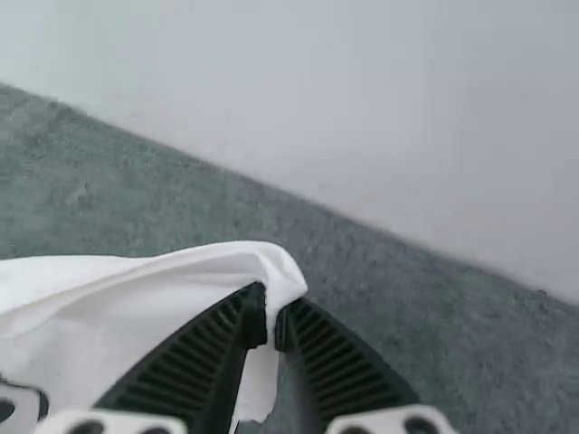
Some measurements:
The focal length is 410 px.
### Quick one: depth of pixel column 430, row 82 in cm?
Pixel column 430, row 82 sits about 27.1 centimeters away.

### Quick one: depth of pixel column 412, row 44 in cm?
Pixel column 412, row 44 sits about 25.7 centimeters away.

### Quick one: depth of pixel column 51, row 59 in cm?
Pixel column 51, row 59 sits about 36.5 centimeters away.

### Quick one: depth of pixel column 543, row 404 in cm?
Pixel column 543, row 404 sits about 30.6 centimeters away.

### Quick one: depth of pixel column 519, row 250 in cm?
Pixel column 519, row 250 sits about 34.6 centimeters away.

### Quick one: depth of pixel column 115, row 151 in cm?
Pixel column 115, row 151 sits about 35.4 centimeters away.

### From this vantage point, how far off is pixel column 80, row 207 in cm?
Somewhere near 32.0 centimeters.

